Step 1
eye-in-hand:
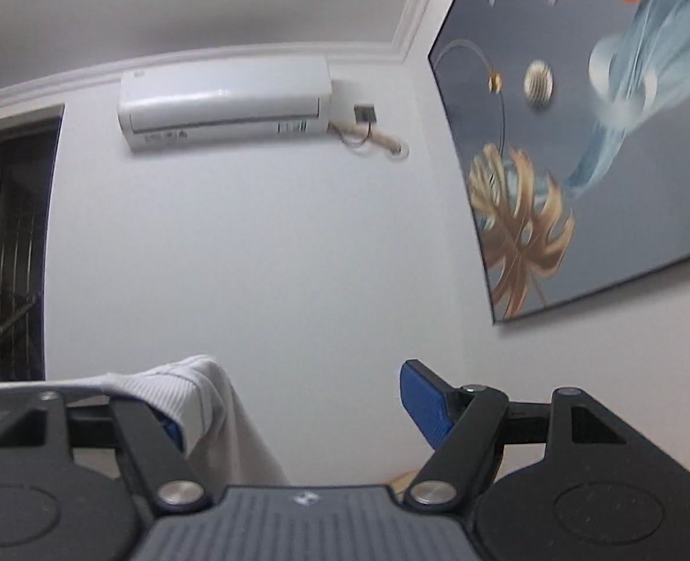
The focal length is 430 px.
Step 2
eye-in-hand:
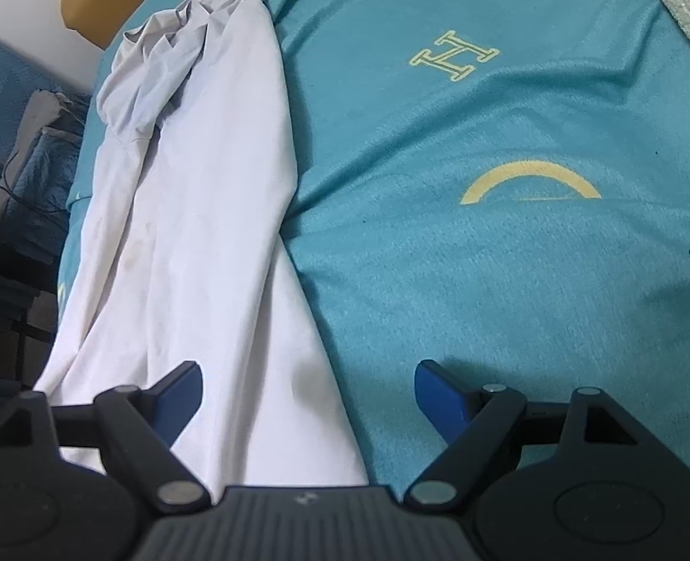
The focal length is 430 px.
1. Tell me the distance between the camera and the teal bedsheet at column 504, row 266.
approximately 17 cm
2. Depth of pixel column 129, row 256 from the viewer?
approximately 34 cm
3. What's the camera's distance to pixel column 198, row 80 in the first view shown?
approximately 137 cm
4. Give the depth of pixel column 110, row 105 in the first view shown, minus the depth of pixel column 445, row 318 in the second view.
138 cm
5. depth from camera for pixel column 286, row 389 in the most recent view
approximately 20 cm
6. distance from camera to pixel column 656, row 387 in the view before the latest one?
approximately 67 cm
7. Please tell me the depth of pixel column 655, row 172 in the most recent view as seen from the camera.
approximately 16 cm
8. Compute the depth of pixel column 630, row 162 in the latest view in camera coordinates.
approximately 17 cm
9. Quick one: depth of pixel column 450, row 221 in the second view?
approximately 19 cm
